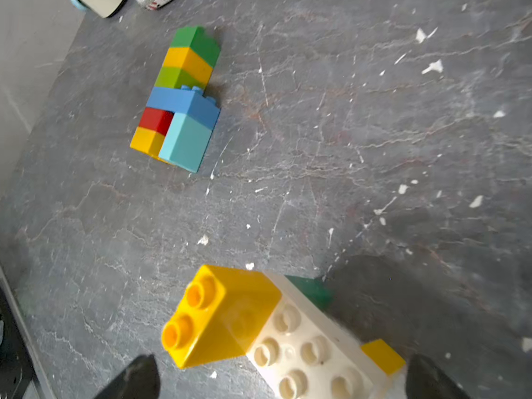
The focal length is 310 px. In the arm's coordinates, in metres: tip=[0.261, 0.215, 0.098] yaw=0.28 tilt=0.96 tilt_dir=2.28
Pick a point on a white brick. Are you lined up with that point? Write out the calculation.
White brick: pixel (315, 375)
Where the gripper would land if it went straight down: (325, 361)
Gap right in the picture ~ -0.005 m
Gap up in the picture ~ -0.005 m
Picture right, in the arm's axes = (cos(yaw), sin(yaw)) = (cos(0.28), sin(0.28)) = (0.961, 0.276)
Picture up, in the arm's axes = (-sin(yaw), cos(yaw)) = (-0.276, 0.961)
Move = gap right * picture right + gap up * picture up = -0.005 * (0.961, 0.276) + (-0.005) * (-0.276, 0.961) = (-0.003, -0.006) m
Target = tip + move = (0.261, 0.215) + (-0.003, -0.006) = (0.258, 0.209) m
Distance to move = sqrt((-0.003)**2 + (-0.006)**2) = 0.007 m
Lined up (within 0.02 m)? 0.007 < 0.02, so yes
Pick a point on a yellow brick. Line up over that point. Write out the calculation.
Yellow brick: pixel (224, 317)
Where the gripper would land if it went straight down: (325, 361)
Gap right in the picture ~ -0.025 m
Gap up in the picture ~ 0.014 m
Picture right, in the arm's axes = (cos(yaw), sin(yaw)) = (cos(0.28), sin(0.28)) = (0.961, 0.276)
Picture up, in the arm's axes = (-sin(yaw), cos(yaw)) = (-0.276, 0.961)
Move = gap right * picture right + gap up * picture up = -0.025 * (0.961, 0.276) + 0.014 * (-0.276, 0.961) = (-0.028, 0.007) m
Target = tip + move = (0.261, 0.215) + (-0.028, 0.007) = (0.233, 0.222) m
Distance to move = sqrt((-0.028)**2 + 0.007**2) = 0.029 m
Lined up before the move (within 0.02 m)? 0.029 >= 0.02, so no
